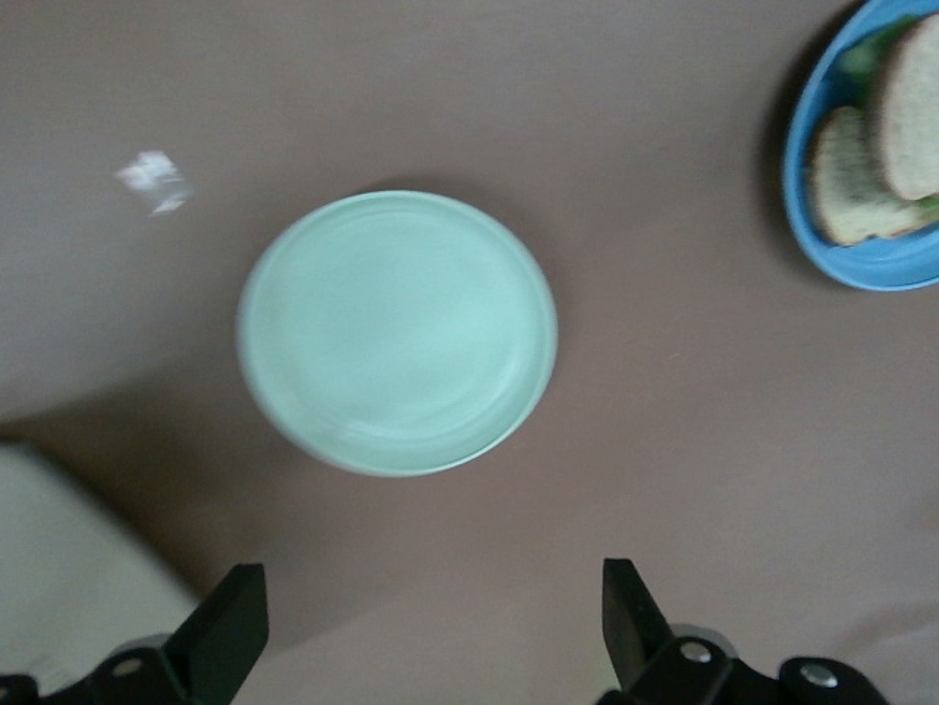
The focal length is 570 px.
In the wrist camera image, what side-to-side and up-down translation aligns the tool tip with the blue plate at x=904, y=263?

right 311 millimetres; up 108 millimetres

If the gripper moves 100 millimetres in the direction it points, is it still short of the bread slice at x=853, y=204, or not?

yep

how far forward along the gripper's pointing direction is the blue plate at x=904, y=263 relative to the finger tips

241 millimetres

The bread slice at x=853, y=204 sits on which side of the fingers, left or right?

right

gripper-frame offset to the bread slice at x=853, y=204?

right 259 millimetres; up 145 millimetres; forward 220 millimetres

